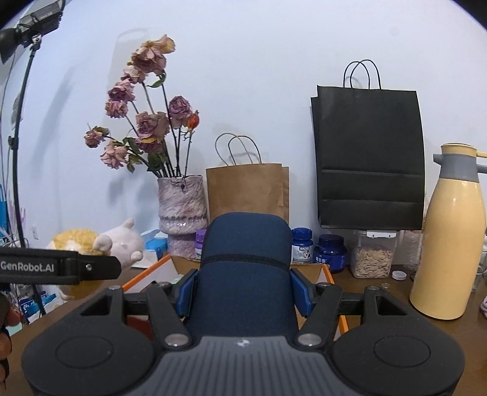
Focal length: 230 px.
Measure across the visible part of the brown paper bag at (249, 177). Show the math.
True span ≈ 21.2 cm
Edge pixels: (206, 177), (288, 178)
Apparent span = √((288 - 206)² + (178 - 177)²) = 82 px
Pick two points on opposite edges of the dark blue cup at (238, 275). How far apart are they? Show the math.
True span ≈ 5.3 cm
Edge pixels: (197, 277), (289, 273)
Apparent span = √((289 - 197)² + (277 - 273)²) = 92 px
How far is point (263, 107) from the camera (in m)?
0.555
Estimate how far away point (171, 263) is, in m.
0.461
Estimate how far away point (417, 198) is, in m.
0.390
